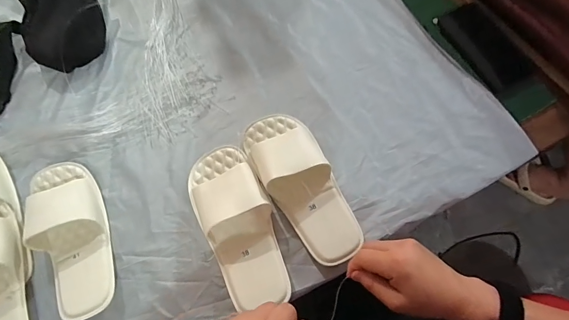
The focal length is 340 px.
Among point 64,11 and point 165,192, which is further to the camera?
point 64,11

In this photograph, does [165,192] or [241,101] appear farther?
[241,101]

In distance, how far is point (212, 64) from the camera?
57.7 cm

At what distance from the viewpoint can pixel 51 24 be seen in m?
0.543

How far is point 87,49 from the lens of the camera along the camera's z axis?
1.894 ft

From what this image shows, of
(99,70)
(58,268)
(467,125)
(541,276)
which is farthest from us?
(541,276)

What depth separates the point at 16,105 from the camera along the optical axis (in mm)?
565

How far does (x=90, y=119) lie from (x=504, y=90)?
70.6 centimetres

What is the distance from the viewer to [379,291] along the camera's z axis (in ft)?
1.214

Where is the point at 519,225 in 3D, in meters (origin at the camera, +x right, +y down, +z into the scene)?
(0.766, 0.215, 1.140)

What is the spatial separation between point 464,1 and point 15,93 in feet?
2.658

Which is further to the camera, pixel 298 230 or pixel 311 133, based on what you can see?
pixel 311 133

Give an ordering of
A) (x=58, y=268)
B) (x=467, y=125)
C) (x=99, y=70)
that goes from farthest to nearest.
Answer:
(x=99, y=70) → (x=467, y=125) → (x=58, y=268)

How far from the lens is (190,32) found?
23.57 inches

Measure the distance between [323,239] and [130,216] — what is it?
282mm

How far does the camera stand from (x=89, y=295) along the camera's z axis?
1.414ft

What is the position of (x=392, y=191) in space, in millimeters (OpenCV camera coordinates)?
(153, 45, 490)

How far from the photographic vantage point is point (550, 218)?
1.136 metres

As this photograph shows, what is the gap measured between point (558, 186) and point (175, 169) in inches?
46.48

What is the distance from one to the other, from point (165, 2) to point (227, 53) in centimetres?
17.0

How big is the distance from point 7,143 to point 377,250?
60.1 centimetres

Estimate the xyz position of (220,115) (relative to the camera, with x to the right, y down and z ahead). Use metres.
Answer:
(-0.104, -0.072, 0.542)

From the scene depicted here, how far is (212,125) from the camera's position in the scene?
536 mm
